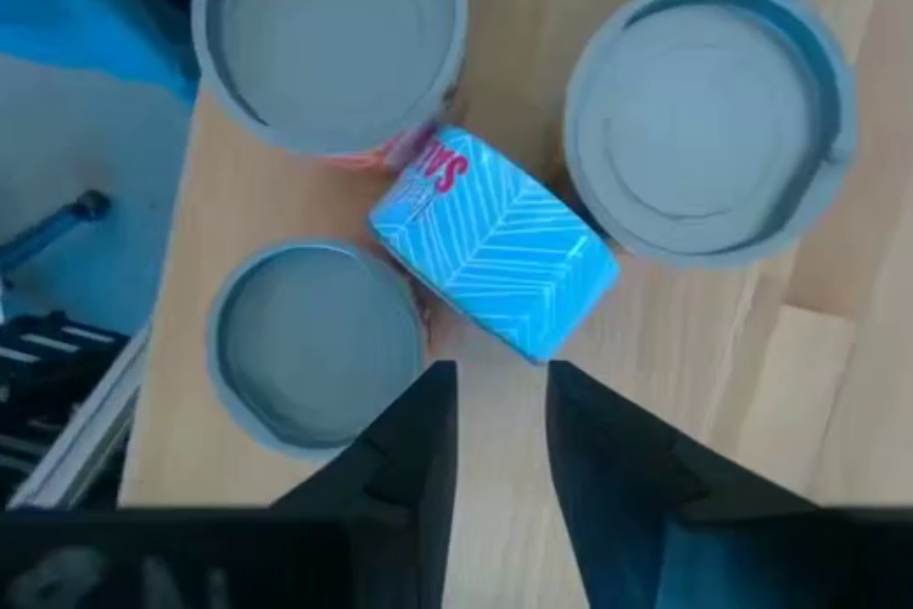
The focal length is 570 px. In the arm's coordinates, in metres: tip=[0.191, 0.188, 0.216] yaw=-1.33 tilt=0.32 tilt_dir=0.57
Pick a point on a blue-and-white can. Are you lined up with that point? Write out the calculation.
Blue-and-white can: pixel (497, 247)
Going straight down, the gripper lands at: (510, 363)
Offset right in the picture ≈ -0.004 m
Offset up in the picture ≈ 0.028 m
Picture right, in the arm's axes = (cos(yaw), sin(yaw)) = (cos(-1.33), sin(-1.33)) = (0.238, -0.971)
Picture up, in the arm's axes = (-sin(yaw), cos(yaw)) = (0.971, 0.238)
Move = offset right · picture right + offset up · picture up = -0.004 · (0.238, -0.971) + 0.028 · (0.971, 0.238) = (0.026, 0.011) m
Target = tip + move = (0.191, 0.188) + (0.026, 0.011) = (0.217, 0.199) m
Distance to move = √(0.026² + 0.011²) = 0.028 m
Lined up (within 0.02 m)? 0.028 ≥ 0.02, so no
